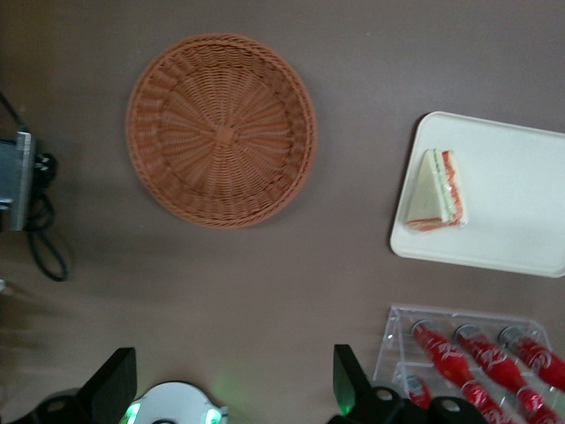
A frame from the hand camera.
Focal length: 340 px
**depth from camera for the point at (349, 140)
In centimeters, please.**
58.6 centimeters.

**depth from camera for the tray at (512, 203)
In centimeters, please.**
62.6 centimeters.

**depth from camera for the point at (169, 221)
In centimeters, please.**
60.5 centimeters.

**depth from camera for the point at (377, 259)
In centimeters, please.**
64.0 centimeters.

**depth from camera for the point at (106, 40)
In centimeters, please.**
53.3 centimeters.

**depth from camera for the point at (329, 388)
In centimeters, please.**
70.2 centimeters.

